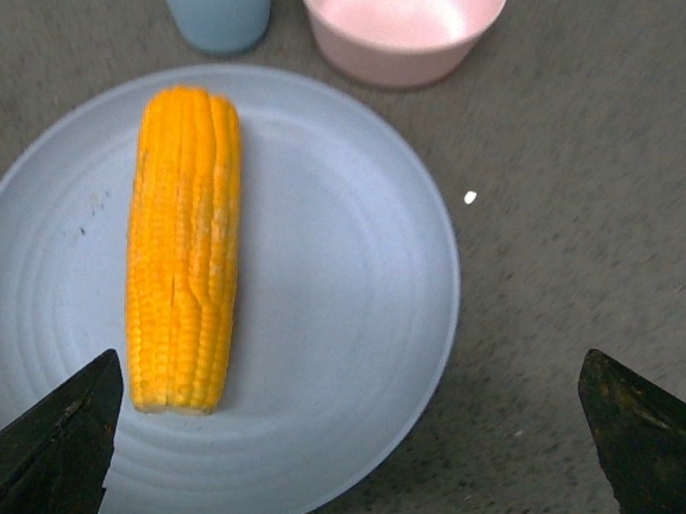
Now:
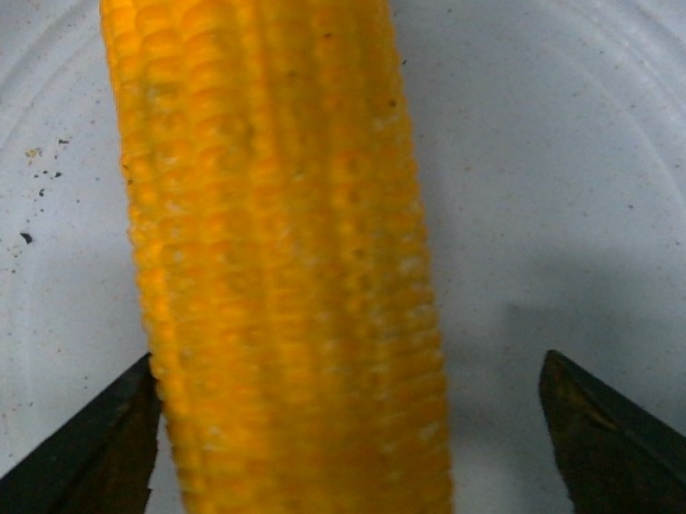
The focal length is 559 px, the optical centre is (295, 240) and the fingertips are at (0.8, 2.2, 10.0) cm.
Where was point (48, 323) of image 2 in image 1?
[84, 266]
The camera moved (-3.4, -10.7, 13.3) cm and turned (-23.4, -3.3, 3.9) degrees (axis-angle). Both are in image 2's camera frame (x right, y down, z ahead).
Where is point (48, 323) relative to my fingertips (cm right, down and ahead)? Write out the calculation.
Match in image 1: (84, 266)
Lens distortion: small
Corrected for the turn = (84, 266) rotated by (23.4, 3.3, -3.9) degrees = (103, 45)
Disparity in y = 45 - 323 = -278 px
Pixels from centre = 45 - 240 = -195 px
Depth = (focal length * move down - pixels from centre * move ahead) / disparity = (559 * (-10.7) - (-195) * 13.3) / (-278) = (-5981.3 - (-2593.5)) / (-278) = -3387.8 / (-278) = 12.2 cm
Right of the camera = (x - centre x) * depth / focal length = (48 - 295) * 12.2 / 559 = -5.4 cm
Down from the camera = (y - centre y) * depth / focal length = (323 - 240) * 12.2 / 559 = 1.8 cm
Offset = (right, down, depth) - fingertips = (-5.4, 1.8, 12.2) - (0.8, 2.2, 10.0) = (-6.2, -0.4, 2.2) cm
Between the fingers? no
